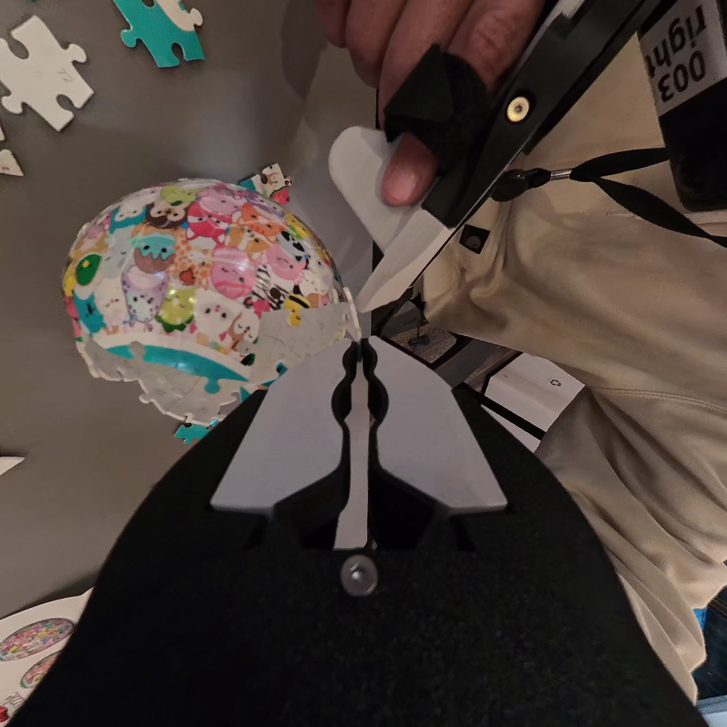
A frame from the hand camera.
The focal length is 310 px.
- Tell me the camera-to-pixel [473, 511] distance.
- ~2.5 in
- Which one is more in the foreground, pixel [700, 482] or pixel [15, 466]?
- pixel [15, 466]
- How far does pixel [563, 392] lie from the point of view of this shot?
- ~84.4 in
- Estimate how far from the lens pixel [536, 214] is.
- ~13.1 in
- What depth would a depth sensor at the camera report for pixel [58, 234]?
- ~6.2 in
